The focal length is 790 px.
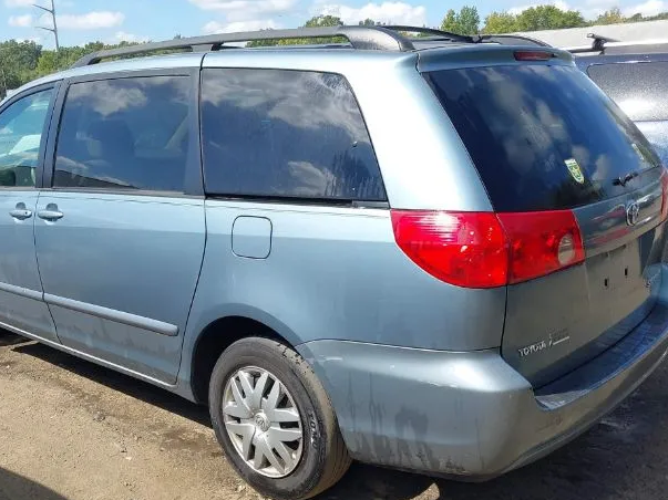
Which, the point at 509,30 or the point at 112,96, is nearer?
the point at 112,96

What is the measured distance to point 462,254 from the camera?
2659 millimetres

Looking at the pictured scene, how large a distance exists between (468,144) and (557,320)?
720 millimetres

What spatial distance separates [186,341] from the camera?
11.6 ft

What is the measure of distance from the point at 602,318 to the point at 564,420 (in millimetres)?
519

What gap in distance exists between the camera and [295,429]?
10.4 feet

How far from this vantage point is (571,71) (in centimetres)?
361

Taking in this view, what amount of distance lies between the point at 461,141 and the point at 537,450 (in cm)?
114

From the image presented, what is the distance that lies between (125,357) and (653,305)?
256cm

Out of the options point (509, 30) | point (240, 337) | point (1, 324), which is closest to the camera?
point (240, 337)

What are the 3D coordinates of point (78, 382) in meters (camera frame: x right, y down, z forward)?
(-1.60, 0.83, 4.82)

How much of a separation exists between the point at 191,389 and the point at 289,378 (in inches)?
28.6

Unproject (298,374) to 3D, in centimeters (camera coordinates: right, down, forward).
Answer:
(-14, 49, 309)

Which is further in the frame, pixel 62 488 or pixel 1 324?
pixel 1 324

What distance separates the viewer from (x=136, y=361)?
3.88 meters

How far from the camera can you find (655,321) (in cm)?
358

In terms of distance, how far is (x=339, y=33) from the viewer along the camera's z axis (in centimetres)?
334

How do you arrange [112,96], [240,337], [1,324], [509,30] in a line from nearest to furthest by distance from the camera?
[240,337], [112,96], [1,324], [509,30]

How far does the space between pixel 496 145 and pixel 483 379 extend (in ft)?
2.76

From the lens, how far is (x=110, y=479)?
11.9 ft

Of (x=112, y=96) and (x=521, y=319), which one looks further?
(x=112, y=96)

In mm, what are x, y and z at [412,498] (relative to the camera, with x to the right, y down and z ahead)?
(343, 1085, 3402)

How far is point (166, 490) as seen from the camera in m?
3.50
